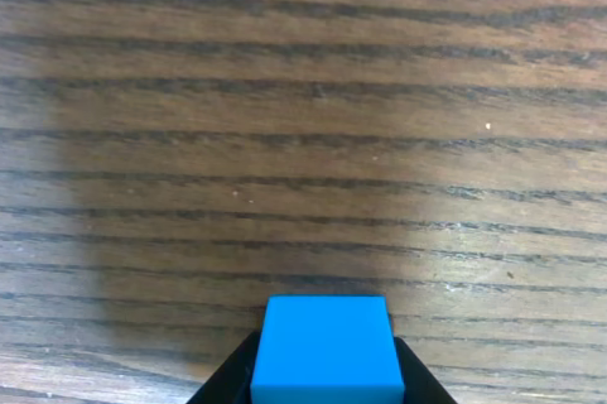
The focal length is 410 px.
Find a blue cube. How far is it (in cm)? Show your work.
Position in the image: (327, 388)
Edges: (254, 374), (400, 374)
Size in pixels = 400 - 254 = 146 px
Real size ≈ 2.6 cm
Depth = focal length · real size / size in pixels = 410 · 2.6 / 146 = 7.3 cm
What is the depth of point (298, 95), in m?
0.08
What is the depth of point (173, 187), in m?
0.08
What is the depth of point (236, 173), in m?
0.08
